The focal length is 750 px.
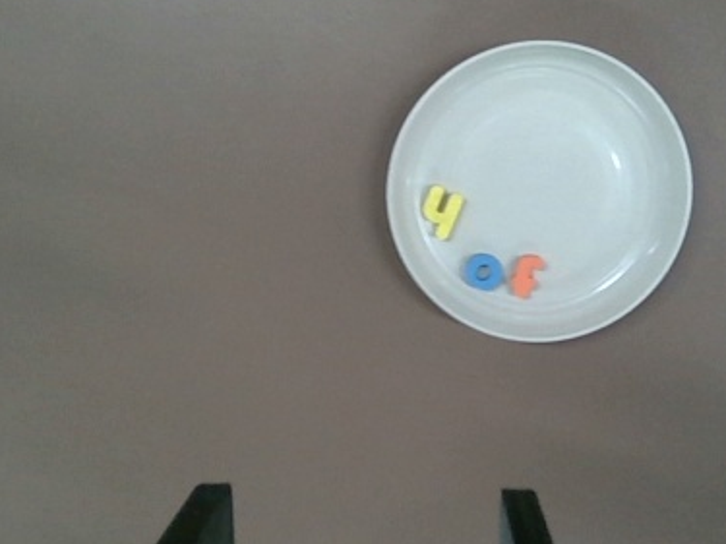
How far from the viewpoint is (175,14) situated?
1.707 ft

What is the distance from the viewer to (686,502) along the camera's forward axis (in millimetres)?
530

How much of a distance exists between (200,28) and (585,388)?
369 mm

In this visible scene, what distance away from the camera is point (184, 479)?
58.5 cm

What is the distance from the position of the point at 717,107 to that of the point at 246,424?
402 millimetres

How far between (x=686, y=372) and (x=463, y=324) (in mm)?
161

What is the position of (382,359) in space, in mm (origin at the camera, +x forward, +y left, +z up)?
(545, -15, -63)

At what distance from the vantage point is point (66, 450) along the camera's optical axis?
59.5 cm

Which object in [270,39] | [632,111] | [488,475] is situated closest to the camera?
[632,111]

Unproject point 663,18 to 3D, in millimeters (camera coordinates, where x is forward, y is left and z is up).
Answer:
(474, -197, 167)

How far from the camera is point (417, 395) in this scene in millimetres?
546

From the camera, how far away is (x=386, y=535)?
1.867 feet

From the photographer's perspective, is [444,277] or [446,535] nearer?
[444,277]

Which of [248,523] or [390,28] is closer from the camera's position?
[390,28]

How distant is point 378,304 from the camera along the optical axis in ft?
1.767

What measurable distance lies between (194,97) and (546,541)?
0.457m

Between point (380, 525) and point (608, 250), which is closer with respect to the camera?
point (608, 250)

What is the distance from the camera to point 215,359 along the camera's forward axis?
56.4 centimetres

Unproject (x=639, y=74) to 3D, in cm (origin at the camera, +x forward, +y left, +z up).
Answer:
(48.3, -18.5, 13.2)

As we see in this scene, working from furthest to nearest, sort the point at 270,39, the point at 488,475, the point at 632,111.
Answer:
the point at 488,475 → the point at 270,39 → the point at 632,111

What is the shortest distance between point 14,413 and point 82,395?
0.189ft

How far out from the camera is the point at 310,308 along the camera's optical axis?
0.546 m

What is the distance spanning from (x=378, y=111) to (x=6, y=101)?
268 mm
